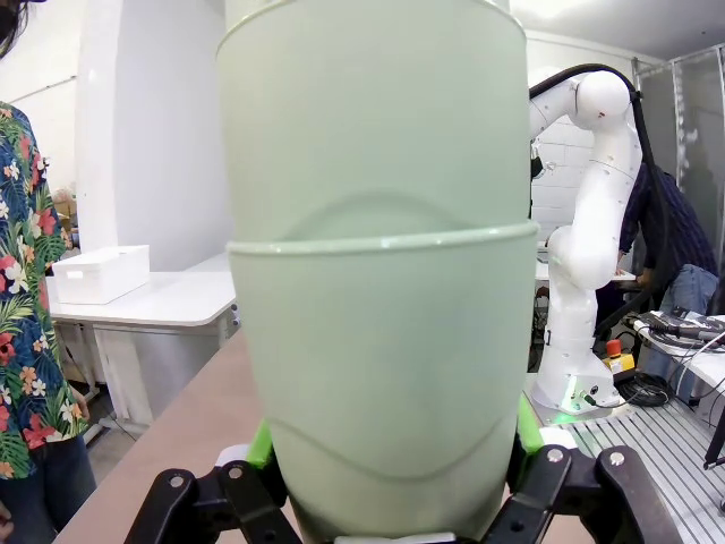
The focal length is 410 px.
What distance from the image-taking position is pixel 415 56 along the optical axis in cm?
6.6

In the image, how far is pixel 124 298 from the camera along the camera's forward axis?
1.29 meters

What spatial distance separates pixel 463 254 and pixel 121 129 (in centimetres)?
216.3

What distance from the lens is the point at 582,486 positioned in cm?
8.3

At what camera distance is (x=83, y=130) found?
1568 millimetres

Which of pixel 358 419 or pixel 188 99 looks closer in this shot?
pixel 358 419

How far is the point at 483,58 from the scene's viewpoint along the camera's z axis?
0.231 feet

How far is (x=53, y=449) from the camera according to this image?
0.54 meters

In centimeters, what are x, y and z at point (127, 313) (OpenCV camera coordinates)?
(-73.6, 10.5, 113.4)

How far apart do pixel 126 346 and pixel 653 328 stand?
89.94 inches

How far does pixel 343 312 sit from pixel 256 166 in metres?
0.03

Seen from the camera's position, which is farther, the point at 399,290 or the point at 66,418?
the point at 66,418

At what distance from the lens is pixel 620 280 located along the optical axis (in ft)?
6.30

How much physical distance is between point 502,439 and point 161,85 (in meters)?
2.58

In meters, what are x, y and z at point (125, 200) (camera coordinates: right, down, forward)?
(-1.176, -0.393, 1.769)

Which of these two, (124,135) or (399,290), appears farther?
(124,135)

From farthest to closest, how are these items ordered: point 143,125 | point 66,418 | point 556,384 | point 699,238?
point 143,125
point 699,238
point 556,384
point 66,418

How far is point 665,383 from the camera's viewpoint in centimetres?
84.7

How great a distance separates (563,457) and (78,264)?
59.26 inches

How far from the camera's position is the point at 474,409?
0.278 ft

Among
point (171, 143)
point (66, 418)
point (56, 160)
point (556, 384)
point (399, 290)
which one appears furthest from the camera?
point (56, 160)

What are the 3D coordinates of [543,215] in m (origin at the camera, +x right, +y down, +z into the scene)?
(1.613, -0.573, 3.434)

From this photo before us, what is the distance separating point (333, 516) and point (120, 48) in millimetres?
2258
